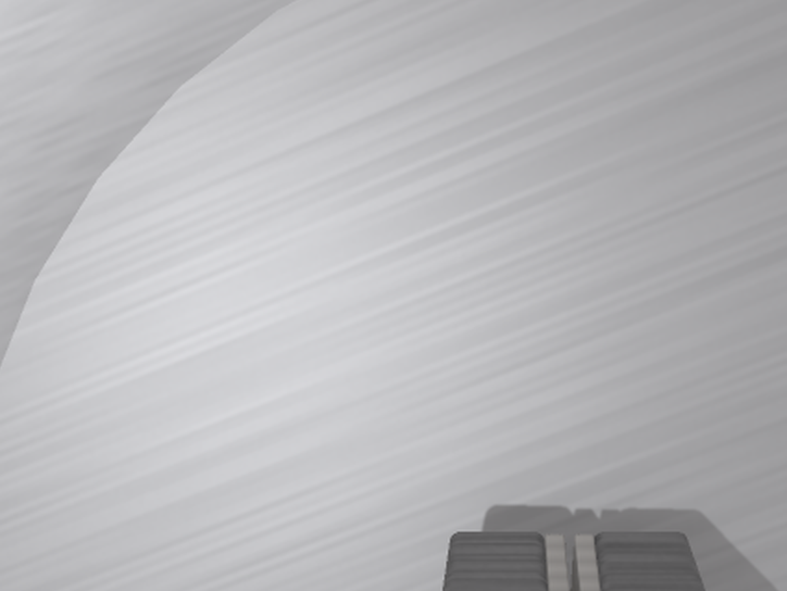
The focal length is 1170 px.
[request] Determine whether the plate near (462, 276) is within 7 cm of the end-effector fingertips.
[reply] Yes.
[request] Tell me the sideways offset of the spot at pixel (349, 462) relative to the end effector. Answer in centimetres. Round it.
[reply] left by 2
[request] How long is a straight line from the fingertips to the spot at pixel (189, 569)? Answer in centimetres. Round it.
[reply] 4
